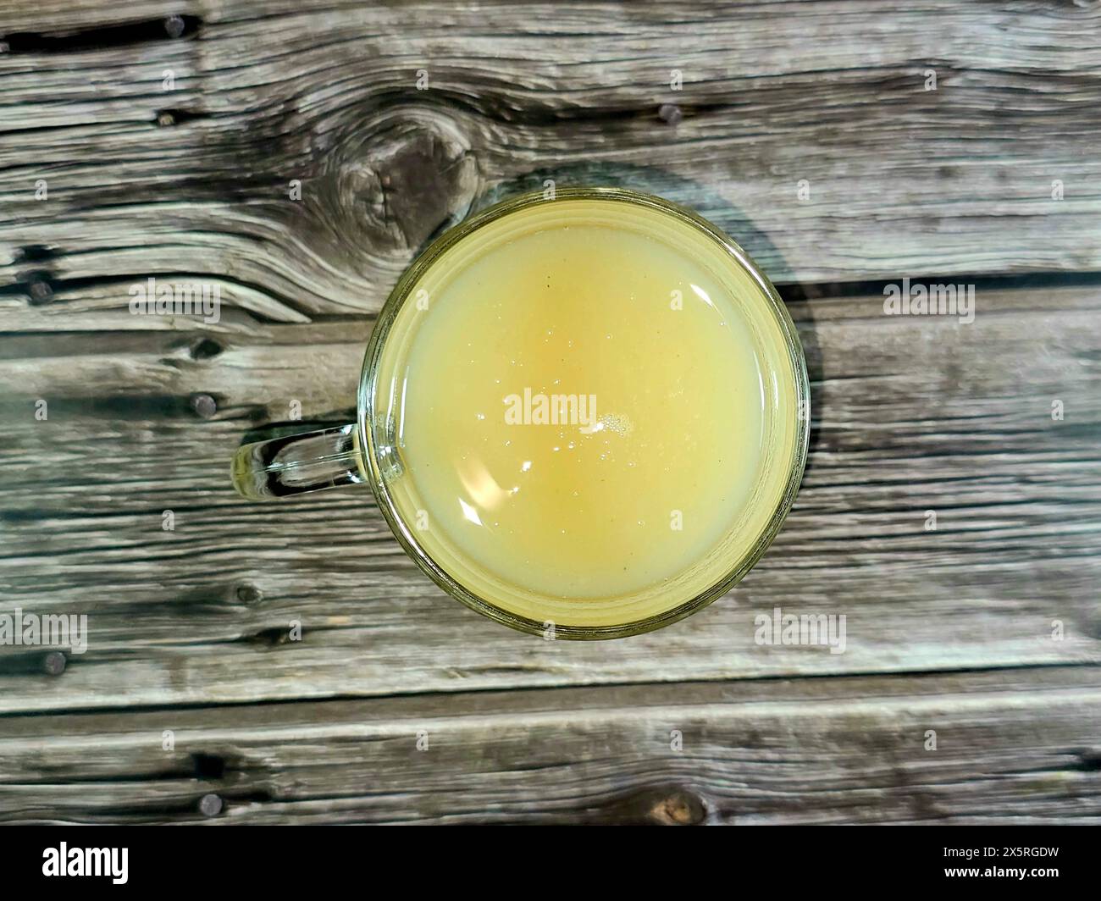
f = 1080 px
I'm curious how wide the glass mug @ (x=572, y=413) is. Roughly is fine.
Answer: Approximately 11 cm.
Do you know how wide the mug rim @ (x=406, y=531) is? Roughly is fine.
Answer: Approximately 9 cm.
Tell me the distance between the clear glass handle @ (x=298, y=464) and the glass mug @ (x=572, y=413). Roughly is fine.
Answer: Approximately 5 cm.
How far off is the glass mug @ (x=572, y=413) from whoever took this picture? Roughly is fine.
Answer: Approximately 20 cm.
